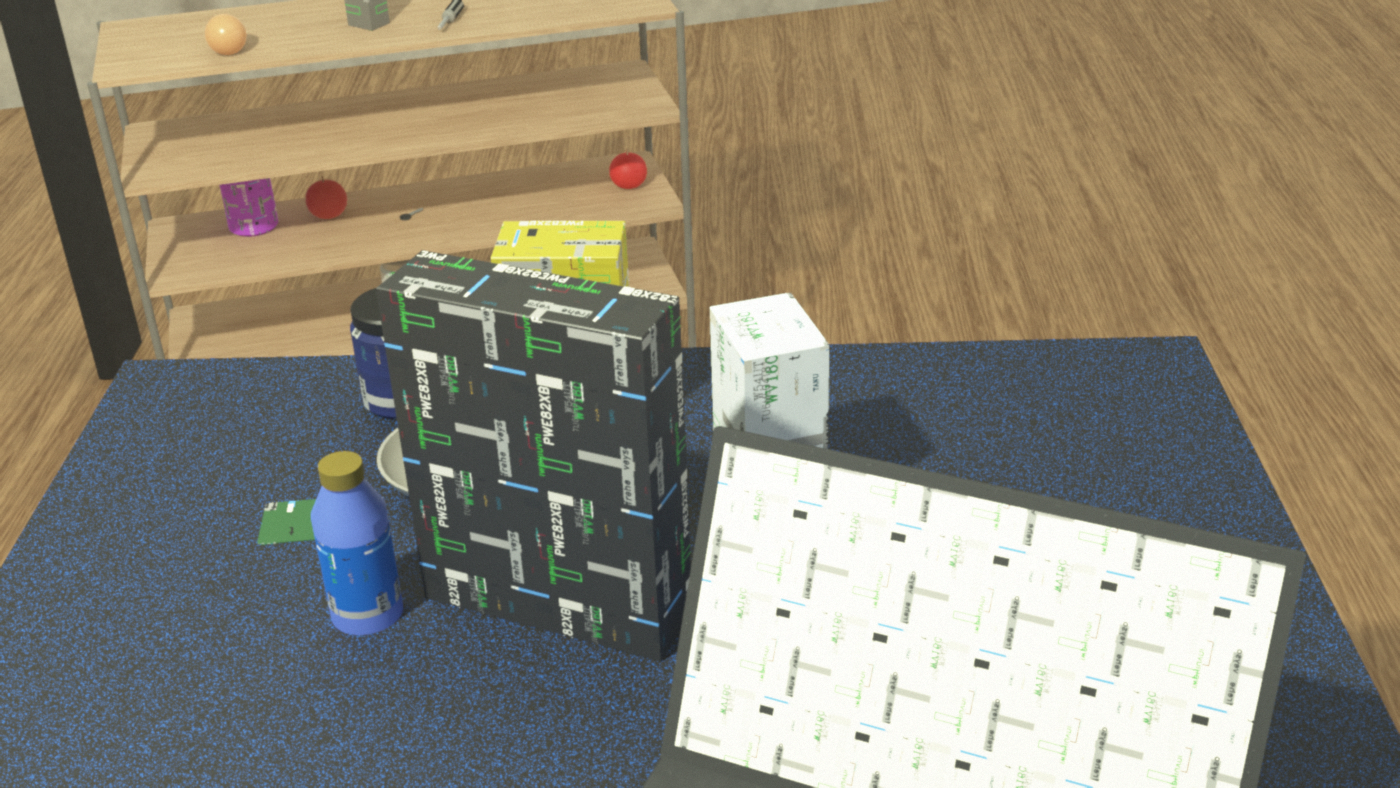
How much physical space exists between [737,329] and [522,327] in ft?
0.740

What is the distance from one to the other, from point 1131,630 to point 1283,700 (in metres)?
0.222

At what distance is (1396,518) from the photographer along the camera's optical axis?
263.6 cm

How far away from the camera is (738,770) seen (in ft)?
3.271

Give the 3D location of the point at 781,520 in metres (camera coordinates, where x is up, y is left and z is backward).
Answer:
(-0.078, -0.050, -0.978)

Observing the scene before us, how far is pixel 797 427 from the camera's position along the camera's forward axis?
1.187 meters

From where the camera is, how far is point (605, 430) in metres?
1.017

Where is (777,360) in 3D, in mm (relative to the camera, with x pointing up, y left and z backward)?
(24, -56, -1150)

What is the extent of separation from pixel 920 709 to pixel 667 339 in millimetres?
277

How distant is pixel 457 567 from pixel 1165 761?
0.508 meters

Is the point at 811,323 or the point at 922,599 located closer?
the point at 922,599

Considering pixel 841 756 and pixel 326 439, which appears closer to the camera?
pixel 841 756

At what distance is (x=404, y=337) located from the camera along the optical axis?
1.046 meters

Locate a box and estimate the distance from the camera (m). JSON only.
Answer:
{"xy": [543, 447], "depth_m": 1.047}

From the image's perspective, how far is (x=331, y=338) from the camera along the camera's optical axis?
256.8cm

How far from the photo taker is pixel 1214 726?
0.889 metres

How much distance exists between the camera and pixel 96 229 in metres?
3.030

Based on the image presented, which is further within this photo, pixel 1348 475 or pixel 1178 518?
pixel 1348 475
